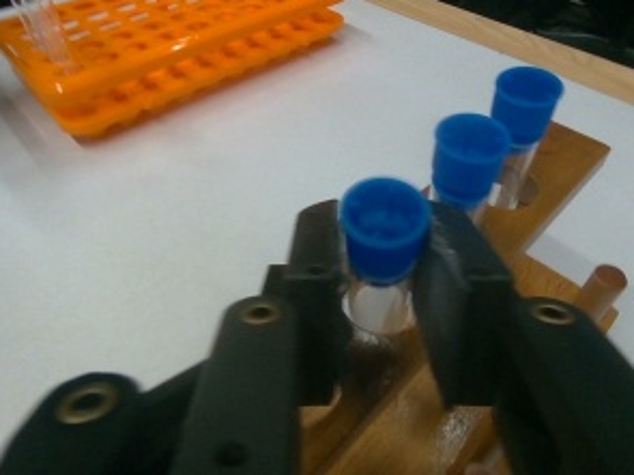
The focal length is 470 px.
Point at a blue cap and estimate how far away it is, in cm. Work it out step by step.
Location: (385, 211)
Opposite edges: (384, 179), (384, 284)
Apparent span = 284 - 179 = 105 px
True span: about 2.0 cm
Distance from the camera = focal length * true span / apparent span = 470 * 2.0 / 105 = 9.0 cm
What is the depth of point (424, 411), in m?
0.17
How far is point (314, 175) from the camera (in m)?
0.28
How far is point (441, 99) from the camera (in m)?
0.34
